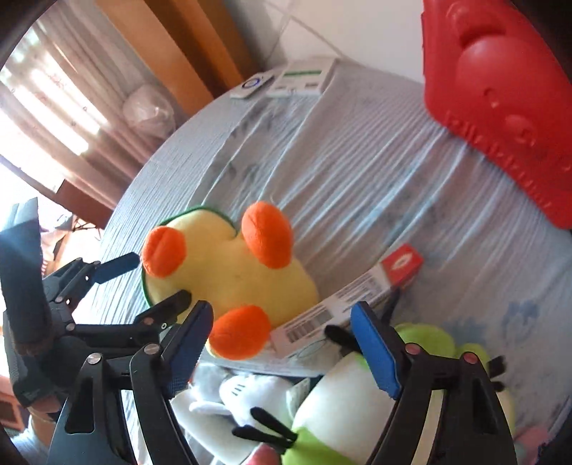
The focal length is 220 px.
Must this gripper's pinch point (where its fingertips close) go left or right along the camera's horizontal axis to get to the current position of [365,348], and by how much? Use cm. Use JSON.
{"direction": "right", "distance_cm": 3.8}

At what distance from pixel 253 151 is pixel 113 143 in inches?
48.59

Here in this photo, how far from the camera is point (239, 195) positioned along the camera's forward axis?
278mm

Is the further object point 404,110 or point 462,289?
point 404,110

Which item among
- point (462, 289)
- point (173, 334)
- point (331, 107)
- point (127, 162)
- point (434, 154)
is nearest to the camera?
point (173, 334)

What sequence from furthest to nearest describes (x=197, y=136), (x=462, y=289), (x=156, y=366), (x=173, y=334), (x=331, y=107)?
(x=197, y=136)
(x=331, y=107)
(x=462, y=289)
(x=173, y=334)
(x=156, y=366)

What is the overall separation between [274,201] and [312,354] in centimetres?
17.3

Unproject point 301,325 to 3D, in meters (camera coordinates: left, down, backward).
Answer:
(-0.015, 0.058, -0.151)

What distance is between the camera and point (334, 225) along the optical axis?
0.23 meters

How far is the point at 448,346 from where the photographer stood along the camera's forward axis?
96mm

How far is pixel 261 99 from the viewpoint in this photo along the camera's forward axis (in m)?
0.35

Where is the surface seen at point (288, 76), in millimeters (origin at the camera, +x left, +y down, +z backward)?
(-14, -336, -347)

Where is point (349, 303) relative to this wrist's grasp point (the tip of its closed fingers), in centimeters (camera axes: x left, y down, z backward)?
(-4.8, 0.6, -2.2)

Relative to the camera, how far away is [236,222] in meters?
0.26

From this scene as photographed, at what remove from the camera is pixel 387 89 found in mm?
276

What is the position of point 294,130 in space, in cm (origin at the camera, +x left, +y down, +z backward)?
(-1.9, -16.8, -29.3)

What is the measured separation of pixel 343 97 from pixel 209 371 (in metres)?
0.41

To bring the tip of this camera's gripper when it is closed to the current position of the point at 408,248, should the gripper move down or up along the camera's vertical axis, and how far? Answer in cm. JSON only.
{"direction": "up", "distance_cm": 3.3}

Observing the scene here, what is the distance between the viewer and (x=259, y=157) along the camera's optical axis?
0.959 ft

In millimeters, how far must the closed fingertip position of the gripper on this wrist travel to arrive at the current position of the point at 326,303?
41

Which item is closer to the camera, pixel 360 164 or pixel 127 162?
pixel 360 164

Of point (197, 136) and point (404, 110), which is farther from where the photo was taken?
point (197, 136)

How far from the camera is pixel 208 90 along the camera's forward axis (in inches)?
21.03

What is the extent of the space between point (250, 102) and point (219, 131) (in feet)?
0.28

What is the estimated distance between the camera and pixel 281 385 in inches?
5.76

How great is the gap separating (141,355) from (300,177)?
24.2 centimetres

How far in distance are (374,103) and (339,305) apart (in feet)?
1.01
